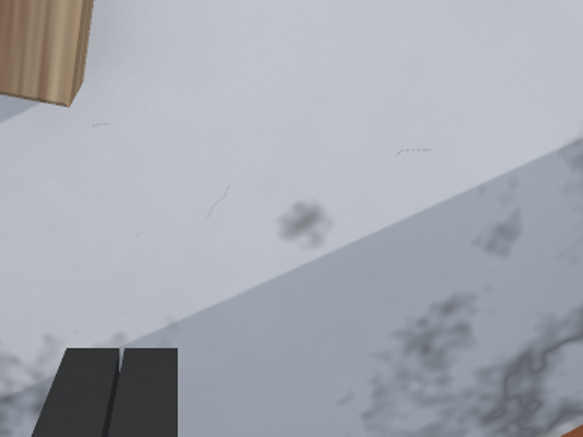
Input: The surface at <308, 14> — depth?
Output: ~133 mm.
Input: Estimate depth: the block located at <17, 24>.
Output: ~104 mm.
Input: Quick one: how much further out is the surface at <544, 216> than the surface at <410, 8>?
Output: ~26 mm.
